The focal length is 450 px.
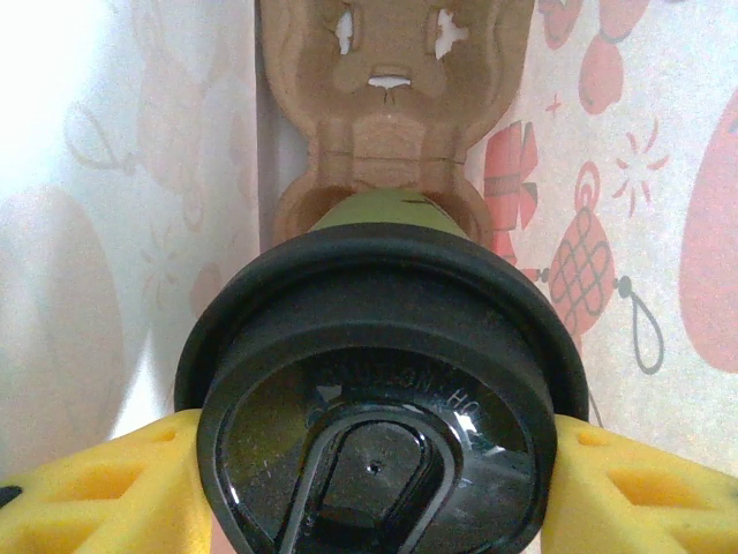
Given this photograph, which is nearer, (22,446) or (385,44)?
(22,446)

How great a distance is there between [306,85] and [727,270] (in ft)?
0.57

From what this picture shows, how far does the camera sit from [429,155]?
0.20 metres

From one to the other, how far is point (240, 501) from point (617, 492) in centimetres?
6.5

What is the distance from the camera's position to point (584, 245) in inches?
5.15

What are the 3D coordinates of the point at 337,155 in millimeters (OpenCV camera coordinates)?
(-14, -55, 206)

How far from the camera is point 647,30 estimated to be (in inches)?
4.07

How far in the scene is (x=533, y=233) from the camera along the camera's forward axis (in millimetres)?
168

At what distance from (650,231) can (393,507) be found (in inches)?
3.23

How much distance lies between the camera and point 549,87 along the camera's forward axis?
0.512 feet

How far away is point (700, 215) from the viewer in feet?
0.28

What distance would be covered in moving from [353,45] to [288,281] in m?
0.16

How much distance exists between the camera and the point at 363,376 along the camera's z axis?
0.07 metres

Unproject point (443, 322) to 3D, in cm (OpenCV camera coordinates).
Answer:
(1.2, 0.7, 7.2)

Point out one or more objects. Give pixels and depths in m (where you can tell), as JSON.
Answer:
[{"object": "takeout coffee", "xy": [375, 381], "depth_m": 0.075}, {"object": "brown pulp carrier", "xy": [392, 104]}]

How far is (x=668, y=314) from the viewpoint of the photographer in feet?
0.31

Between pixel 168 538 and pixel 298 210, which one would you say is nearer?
pixel 168 538

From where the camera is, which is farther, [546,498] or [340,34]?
[340,34]
